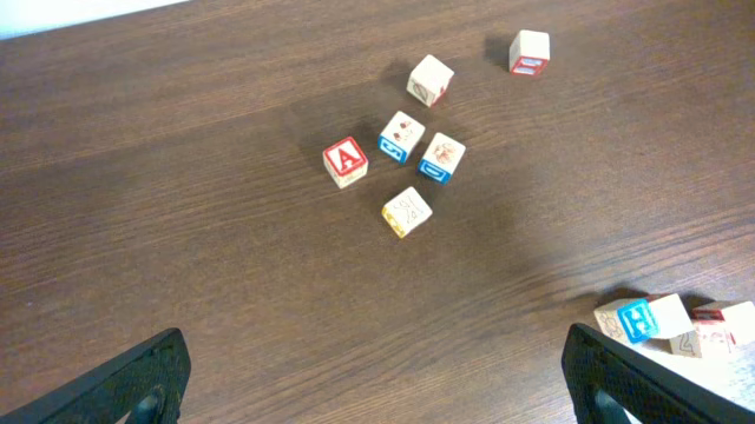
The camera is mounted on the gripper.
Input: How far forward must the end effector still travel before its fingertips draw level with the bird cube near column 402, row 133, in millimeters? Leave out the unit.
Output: 277
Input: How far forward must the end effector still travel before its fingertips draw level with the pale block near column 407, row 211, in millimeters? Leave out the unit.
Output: 227
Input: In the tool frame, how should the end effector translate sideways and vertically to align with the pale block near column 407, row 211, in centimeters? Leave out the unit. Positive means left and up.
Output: (-2.5, -7.3)
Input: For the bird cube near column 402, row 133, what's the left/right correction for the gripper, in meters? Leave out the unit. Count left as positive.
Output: -0.022
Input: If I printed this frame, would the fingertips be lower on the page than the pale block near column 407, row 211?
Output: yes
